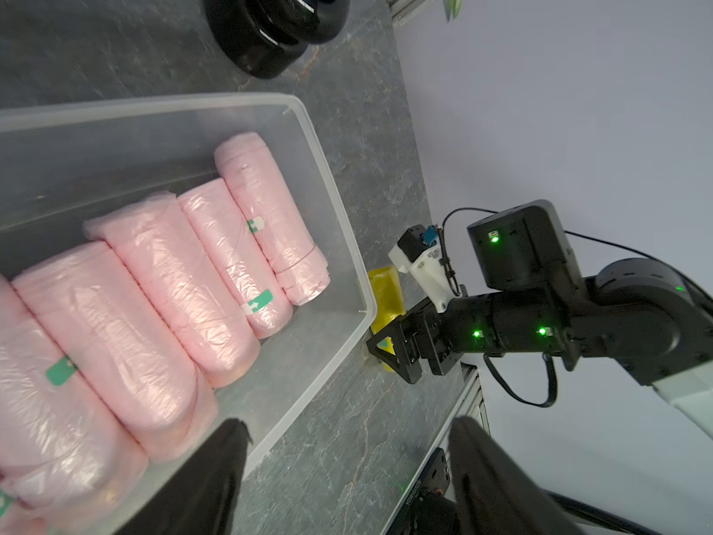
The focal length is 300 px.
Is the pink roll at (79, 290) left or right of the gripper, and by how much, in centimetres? left: 14.3 cm
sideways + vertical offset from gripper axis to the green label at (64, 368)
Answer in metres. left: 0.147 m / down: 0.030 m
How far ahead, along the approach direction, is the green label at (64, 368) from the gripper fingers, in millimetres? 56 mm
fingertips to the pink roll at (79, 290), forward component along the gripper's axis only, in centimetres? 7.7 cm
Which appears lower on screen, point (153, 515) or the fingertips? point (153, 515)
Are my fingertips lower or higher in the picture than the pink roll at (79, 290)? lower
